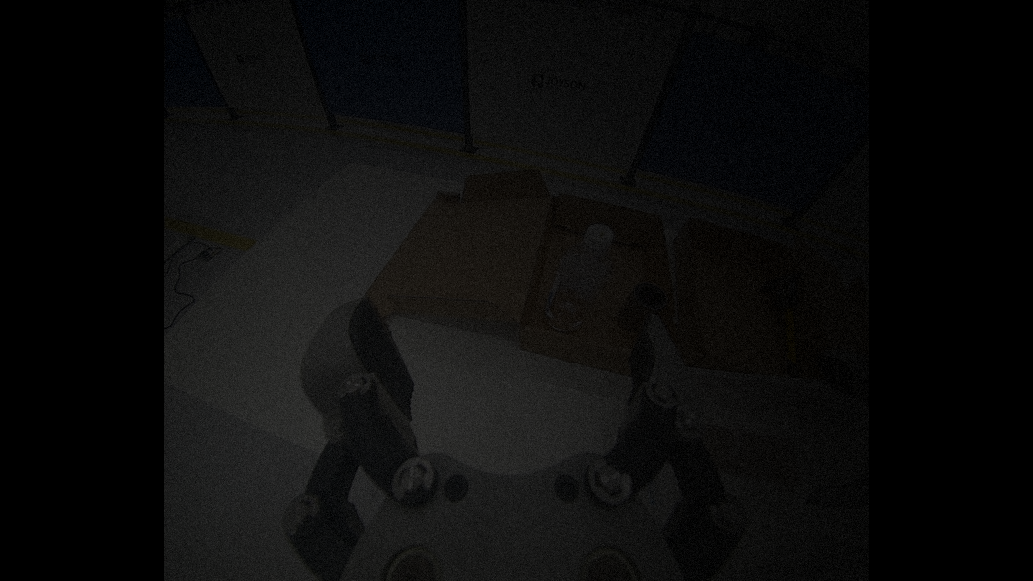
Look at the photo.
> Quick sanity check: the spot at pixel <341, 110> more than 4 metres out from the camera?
no
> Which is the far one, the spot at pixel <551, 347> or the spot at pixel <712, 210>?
the spot at pixel <712, 210>
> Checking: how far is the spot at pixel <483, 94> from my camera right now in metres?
2.04 metres
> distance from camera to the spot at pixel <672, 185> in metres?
2.19 metres
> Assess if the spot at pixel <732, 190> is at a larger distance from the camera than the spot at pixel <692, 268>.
yes
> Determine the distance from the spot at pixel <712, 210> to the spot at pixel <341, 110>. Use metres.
3.50 metres
